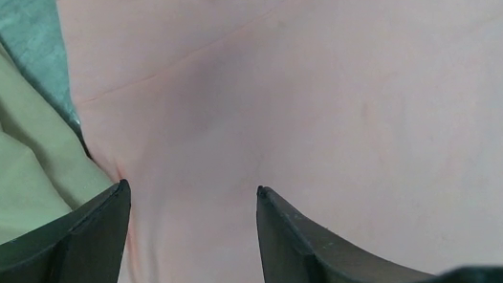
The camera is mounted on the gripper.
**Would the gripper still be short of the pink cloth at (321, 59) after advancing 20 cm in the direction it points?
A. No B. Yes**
A. No

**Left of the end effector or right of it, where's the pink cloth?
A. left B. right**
B. right

